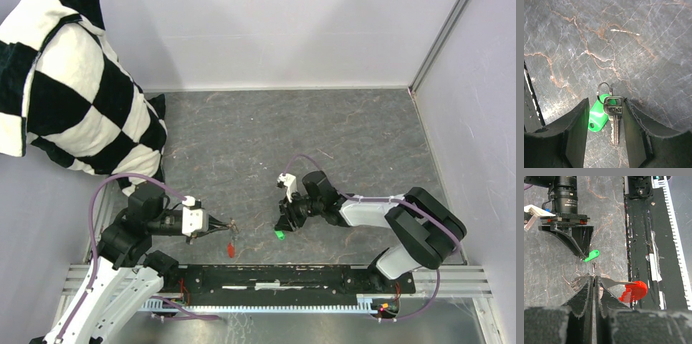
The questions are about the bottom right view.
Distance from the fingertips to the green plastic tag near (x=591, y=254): 10.1 inches.
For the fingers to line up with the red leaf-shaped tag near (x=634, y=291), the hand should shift 2.0 inches right.
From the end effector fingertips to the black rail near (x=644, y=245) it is 10.9 inches.
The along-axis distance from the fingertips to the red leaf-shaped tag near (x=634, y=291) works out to 0.3 inches.
